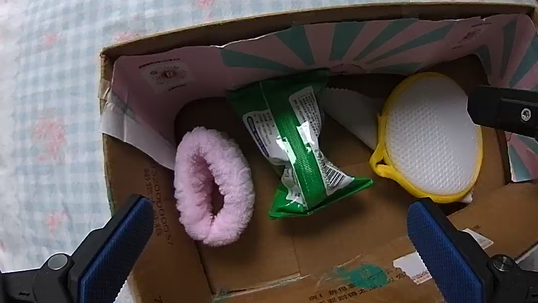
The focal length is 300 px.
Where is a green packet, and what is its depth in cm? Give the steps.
Position in the image: (280, 110)
Endpoints: (277, 78), (324, 205)
Size in pixels = √((324 - 277)² + (205 - 78)²) = 135 px
Actual size ≈ 9.4 cm
Distance = focal length · actual size / size in pixels = 300 · 9.4 / 135 = 20.9 cm
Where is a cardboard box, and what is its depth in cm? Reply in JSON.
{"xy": [315, 283], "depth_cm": 18.0}
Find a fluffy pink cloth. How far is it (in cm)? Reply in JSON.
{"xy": [206, 158], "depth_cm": 17.9}
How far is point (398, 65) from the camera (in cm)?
22.6
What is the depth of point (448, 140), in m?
0.221
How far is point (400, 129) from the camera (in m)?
0.221
